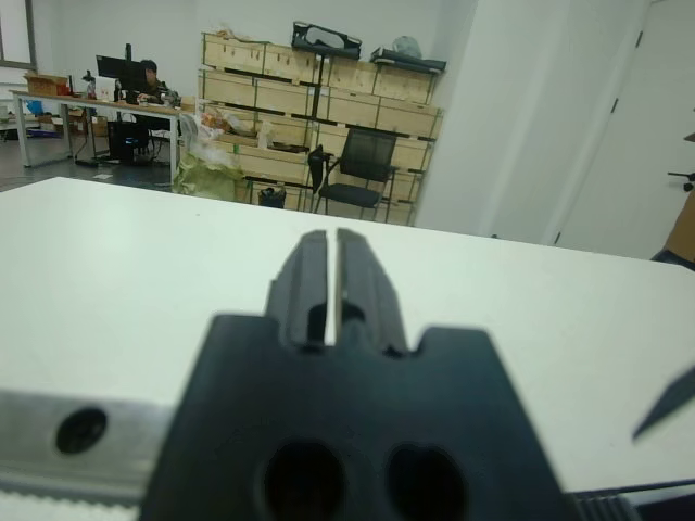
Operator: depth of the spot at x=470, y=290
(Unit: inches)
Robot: about 16.7 in
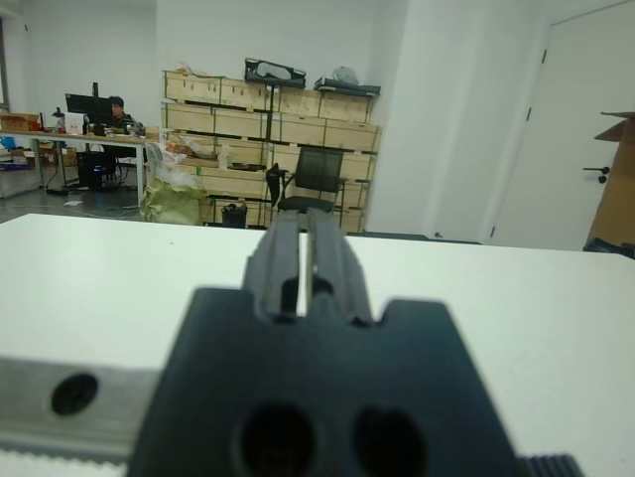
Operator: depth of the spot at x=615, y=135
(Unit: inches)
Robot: about 66.5 in
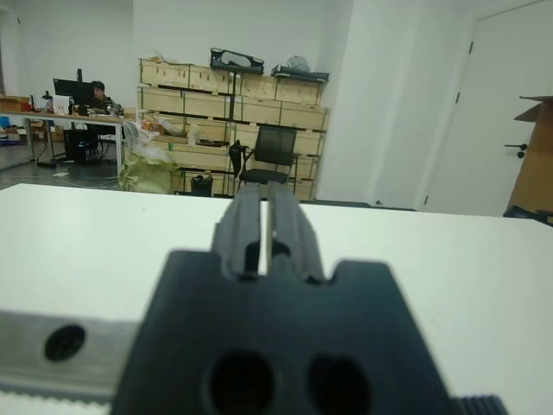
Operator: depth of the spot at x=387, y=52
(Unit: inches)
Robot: about 96.9 in
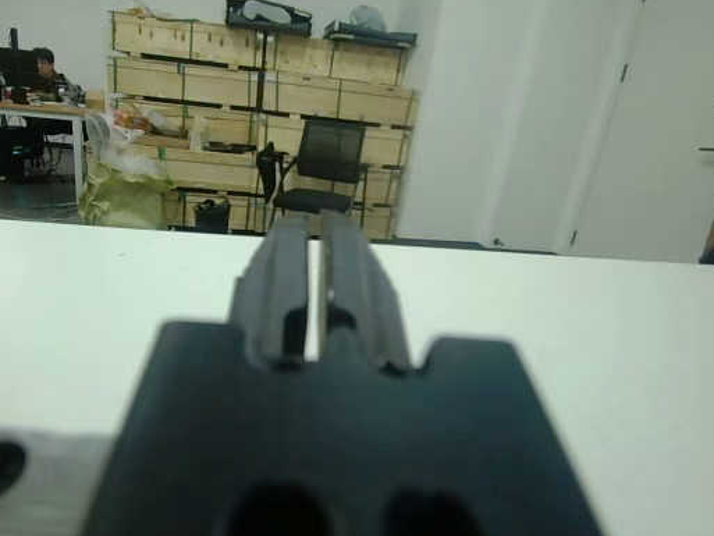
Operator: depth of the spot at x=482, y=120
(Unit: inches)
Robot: about 109.4 in
